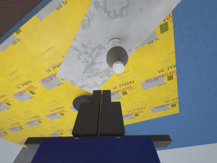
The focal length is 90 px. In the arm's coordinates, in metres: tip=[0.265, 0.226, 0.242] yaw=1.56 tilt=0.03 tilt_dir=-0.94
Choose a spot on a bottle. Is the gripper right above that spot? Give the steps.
Bottle: at (116, 55)
Going straight down, the gripper lands at: (107, 41)
Gap right in the picture ~ 0.030 m
Gap up in the picture ~ 0.001 m
Picture right, in the arm's axes = (cos(yaw), sin(yaw)) = (cos(1.56), sin(1.56)) = (0.011, 1.000)
Picture up, in the arm's axes = (-sin(yaw), cos(yaw)) = (-1.000, 0.011)
Move = gap right * picture right + gap up * picture up = 0.030 * (0.011, 1.000) + 0.001 * (-1.000, 0.011) = (-0.001, 0.030) m
New position = tip + move = (0.265, 0.226) + (-0.001, 0.030) = (0.264, 0.256) m
Length of the move = sqrt((-0.001)**2 + 0.030**2) = 0.030 m
Lined up (within 0.02 m)? 0.030 >= 0.02, so no
